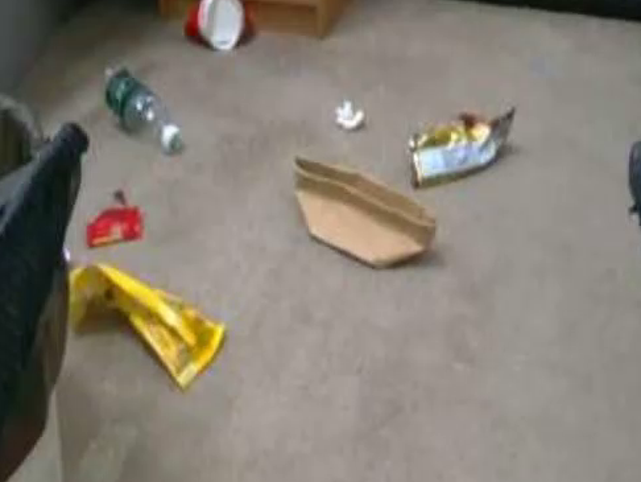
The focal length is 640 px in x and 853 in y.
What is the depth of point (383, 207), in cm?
82.5
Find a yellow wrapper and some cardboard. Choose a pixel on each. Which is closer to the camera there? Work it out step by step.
Yellow wrapper: pixel (183, 340), depth ≈ 67.5 cm
Cardboard: pixel (355, 214), depth ≈ 84.5 cm
Depths: 67.5 < 84.5
Closer to the camera: yellow wrapper
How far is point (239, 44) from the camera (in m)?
1.34
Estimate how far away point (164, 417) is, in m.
0.63
